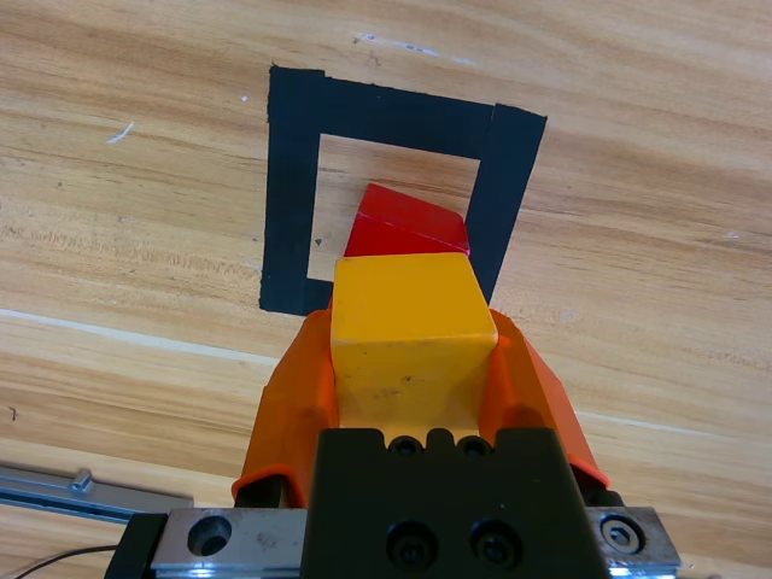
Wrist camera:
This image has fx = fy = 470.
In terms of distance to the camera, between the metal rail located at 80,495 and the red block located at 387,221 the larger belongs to the metal rail.
